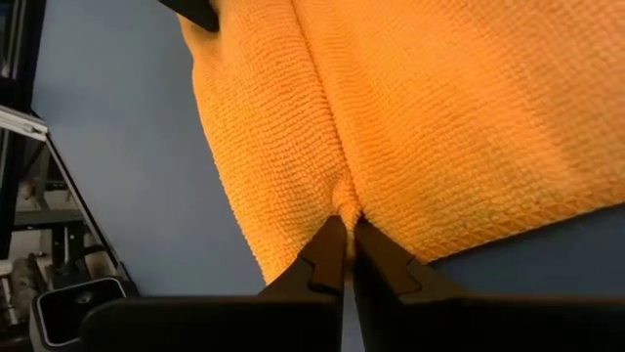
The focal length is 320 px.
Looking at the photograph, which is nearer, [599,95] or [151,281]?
[599,95]

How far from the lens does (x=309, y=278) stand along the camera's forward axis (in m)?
0.064

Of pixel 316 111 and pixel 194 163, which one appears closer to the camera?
pixel 316 111

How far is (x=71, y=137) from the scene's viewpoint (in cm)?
28.9

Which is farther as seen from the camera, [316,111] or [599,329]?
[316,111]

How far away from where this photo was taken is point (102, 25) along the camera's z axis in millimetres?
252

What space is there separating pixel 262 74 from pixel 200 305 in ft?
0.284

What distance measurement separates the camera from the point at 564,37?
0.233 feet

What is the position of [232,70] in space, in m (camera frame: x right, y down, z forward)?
(-0.028, -0.037, 0.111)

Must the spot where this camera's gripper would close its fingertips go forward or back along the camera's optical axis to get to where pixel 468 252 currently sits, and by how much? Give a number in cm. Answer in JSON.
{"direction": "back", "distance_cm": 2.3}

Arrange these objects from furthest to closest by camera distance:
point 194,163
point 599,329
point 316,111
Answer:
point 194,163
point 316,111
point 599,329

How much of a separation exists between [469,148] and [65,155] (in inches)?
13.78

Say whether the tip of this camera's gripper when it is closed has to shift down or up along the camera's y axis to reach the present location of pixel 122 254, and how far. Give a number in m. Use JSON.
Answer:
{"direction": "down", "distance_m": 0.035}

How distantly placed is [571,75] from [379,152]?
0.048 m

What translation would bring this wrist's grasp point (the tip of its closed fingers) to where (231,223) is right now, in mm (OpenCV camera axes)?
(-48, 3, 37)

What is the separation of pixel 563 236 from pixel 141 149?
0.217m

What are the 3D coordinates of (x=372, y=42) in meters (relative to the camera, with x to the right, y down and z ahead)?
(0.019, -0.042, 0.099)

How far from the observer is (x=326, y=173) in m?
0.100

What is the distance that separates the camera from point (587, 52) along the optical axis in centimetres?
6.9

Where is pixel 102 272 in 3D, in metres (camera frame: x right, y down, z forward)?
(-0.156, 0.070, 0.231)

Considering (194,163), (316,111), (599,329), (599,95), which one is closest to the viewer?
(599,329)

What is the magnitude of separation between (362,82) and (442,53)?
2.5cm

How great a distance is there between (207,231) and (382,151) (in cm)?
10.3

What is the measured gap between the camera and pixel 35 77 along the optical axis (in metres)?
0.373

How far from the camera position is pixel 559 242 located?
7.5 centimetres

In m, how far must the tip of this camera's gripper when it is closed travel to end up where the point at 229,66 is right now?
0.071

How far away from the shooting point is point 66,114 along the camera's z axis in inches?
11.80
